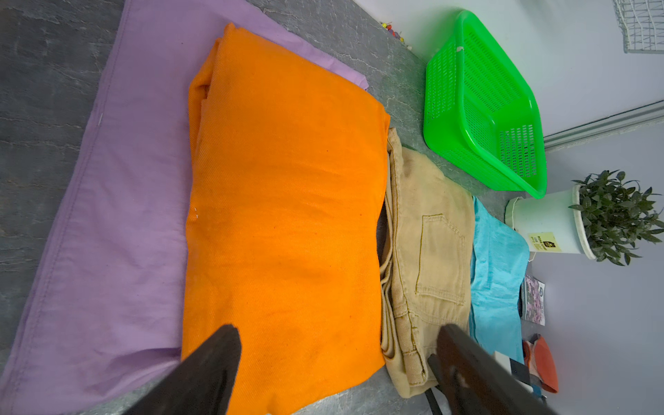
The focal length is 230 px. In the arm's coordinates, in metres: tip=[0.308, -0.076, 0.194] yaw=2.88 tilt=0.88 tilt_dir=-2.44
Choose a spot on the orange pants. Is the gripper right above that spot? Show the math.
Orange pants: pixel (287, 201)
Spot straight below the gripper: (246, 295)
Error right in the picture ≈ 0.033 m
Error up in the picture ≈ 0.082 m
Picture right, in the arm's axes = (cos(yaw), sin(yaw)) = (cos(2.88), sin(2.88)) = (-0.966, 0.259)
Picture up, in the arm's axes = (-sin(yaw), cos(yaw)) = (-0.259, -0.966)
Move = error right × picture right + error up × picture up = 0.033 × (-0.966, 0.259) + 0.082 × (-0.259, -0.966) = (-0.053, -0.071) m
New position = tip + move = (0.308, -0.076) + (-0.053, -0.071) = (0.255, -0.147) m
Length of the move = √((-0.053)² + (-0.071)²) = 0.089 m
Lined up (within 0.02 m)? 0.089 ≥ 0.02, so no
